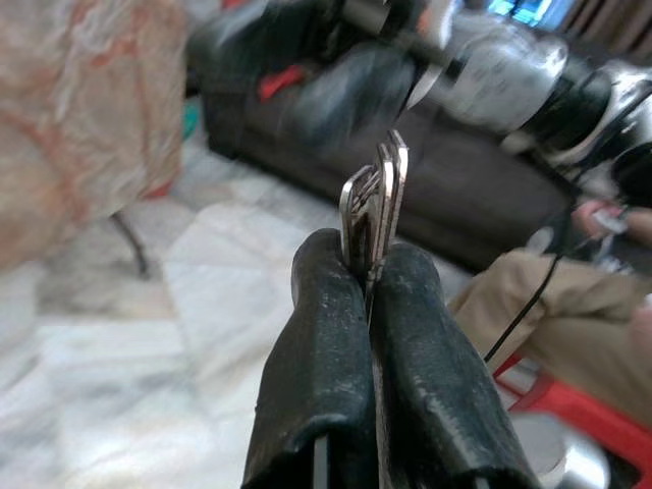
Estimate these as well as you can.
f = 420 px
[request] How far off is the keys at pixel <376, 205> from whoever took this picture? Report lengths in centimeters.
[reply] 7.4 cm
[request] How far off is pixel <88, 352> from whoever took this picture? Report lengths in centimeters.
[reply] 91.2 cm
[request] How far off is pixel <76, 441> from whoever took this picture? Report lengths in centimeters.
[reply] 78.9 cm
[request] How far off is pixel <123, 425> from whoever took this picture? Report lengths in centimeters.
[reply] 83.1 cm
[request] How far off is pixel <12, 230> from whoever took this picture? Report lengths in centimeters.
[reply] 75.1 cm
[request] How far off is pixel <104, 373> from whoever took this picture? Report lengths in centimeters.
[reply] 89.1 cm
